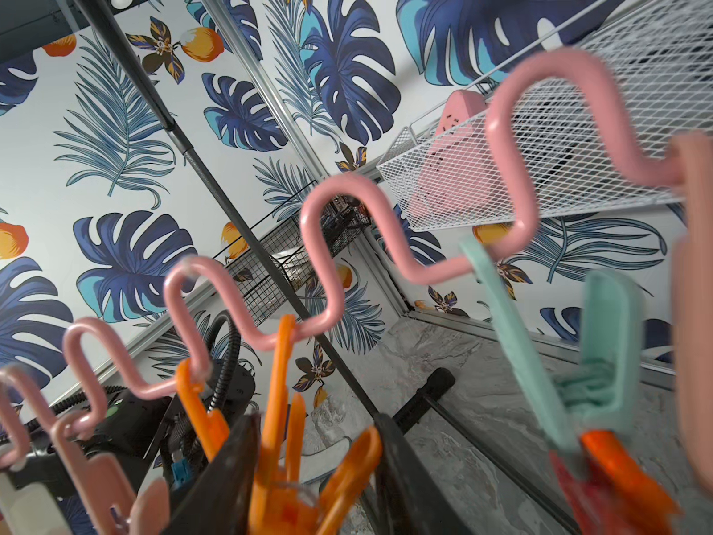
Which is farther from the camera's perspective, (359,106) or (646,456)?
(359,106)

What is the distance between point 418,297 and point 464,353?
24.3 centimetres

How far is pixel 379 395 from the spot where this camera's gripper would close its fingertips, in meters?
0.62

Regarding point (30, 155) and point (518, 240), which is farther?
point (30, 155)

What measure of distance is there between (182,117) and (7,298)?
0.48m

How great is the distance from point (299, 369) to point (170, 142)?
0.60 m

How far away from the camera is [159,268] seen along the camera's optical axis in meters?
0.61

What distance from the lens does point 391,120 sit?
1.713 ft

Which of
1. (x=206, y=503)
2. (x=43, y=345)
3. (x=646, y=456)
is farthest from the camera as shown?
(x=43, y=345)

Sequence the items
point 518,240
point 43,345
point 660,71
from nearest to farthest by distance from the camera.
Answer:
point 518,240, point 660,71, point 43,345

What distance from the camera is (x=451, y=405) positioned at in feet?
1.85

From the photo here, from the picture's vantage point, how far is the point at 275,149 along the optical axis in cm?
73.4

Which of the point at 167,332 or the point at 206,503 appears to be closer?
the point at 206,503

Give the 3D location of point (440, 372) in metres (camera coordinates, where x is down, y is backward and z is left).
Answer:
(0.188, -0.603, -0.155)

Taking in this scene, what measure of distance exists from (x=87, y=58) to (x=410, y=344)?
35.96 inches

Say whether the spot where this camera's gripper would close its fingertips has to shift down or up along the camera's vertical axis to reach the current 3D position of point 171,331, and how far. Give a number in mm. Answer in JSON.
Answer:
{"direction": "down", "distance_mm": 84}

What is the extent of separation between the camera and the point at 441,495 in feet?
0.22

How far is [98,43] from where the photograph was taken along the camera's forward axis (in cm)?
54.1

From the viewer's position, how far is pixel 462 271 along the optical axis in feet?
0.32

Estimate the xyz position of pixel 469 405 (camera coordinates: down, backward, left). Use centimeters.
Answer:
(22.0, -54.8, -18.9)

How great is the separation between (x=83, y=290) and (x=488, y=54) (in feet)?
2.54

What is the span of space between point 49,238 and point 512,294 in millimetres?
900

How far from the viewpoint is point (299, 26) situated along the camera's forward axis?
0.54 m

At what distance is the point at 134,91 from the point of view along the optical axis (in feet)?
1.89

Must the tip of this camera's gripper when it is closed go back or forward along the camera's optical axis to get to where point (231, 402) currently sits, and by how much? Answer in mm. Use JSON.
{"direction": "forward", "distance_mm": 201}

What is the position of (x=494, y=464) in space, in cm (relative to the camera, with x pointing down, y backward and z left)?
(25.4, -44.8, -18.6)

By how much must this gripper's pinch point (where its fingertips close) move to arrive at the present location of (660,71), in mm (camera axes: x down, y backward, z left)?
(-183, -153, -231)
